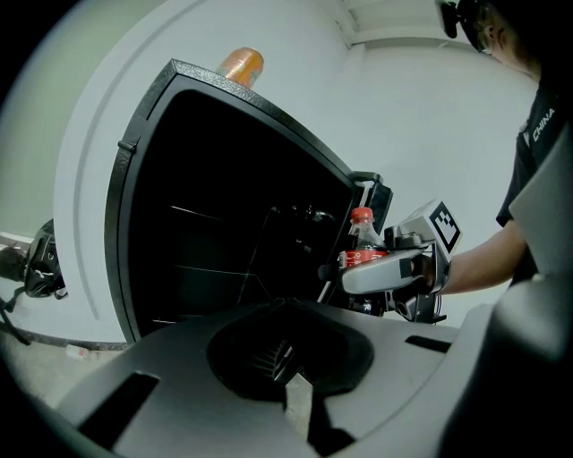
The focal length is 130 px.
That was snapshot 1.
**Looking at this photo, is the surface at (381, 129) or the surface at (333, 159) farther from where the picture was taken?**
surface at (381, 129)

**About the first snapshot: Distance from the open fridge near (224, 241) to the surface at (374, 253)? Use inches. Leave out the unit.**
17.3

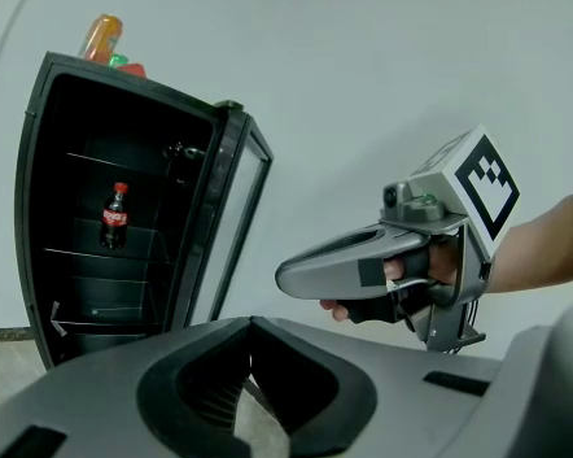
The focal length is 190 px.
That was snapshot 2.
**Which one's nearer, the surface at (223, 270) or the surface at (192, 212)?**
surface at (192, 212)

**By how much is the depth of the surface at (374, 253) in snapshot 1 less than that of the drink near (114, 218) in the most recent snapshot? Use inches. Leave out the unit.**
7.9

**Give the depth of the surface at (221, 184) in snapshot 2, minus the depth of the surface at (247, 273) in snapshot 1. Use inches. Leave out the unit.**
-6.8

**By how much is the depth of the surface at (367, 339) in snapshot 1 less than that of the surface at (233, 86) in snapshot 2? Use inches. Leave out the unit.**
25.3

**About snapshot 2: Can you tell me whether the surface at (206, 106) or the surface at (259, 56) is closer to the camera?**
surface at (206, 106)

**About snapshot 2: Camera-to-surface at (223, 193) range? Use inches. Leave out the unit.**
14.3

